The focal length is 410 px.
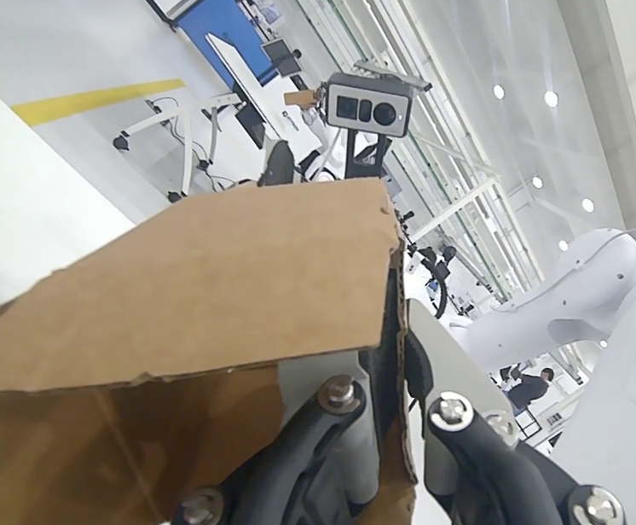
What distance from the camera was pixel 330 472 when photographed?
0.087 meters

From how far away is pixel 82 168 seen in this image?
80.84 inches

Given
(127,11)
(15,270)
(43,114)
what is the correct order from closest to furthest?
1. (15,270)
2. (43,114)
3. (127,11)

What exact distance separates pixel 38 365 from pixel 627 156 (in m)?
5.709

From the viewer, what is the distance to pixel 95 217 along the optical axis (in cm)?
60.3

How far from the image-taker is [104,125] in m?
2.535

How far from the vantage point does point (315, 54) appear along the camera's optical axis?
6110 millimetres

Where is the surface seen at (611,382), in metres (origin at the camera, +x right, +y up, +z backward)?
(0.227, -0.092, -0.275)

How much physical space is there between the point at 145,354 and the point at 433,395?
0.062m

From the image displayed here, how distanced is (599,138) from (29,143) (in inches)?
222.92

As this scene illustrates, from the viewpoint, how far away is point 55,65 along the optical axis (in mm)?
2501

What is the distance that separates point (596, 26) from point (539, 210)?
256.5 centimetres

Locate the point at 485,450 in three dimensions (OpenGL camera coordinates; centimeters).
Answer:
(3.2, -3.7, -7.3)

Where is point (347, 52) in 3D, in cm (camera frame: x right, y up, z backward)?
(42.2, 297.6, -605.7)

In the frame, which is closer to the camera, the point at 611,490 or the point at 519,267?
the point at 611,490

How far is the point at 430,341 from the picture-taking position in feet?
0.358

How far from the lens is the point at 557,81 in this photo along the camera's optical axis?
182.28 inches

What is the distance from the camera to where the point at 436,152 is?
6136mm

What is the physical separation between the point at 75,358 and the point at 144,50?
480.9 cm

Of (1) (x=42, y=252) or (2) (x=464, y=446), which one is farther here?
(1) (x=42, y=252)

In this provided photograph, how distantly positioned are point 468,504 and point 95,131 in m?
2.688

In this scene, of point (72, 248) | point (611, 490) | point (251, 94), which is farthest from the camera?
point (251, 94)

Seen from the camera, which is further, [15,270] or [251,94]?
[251,94]
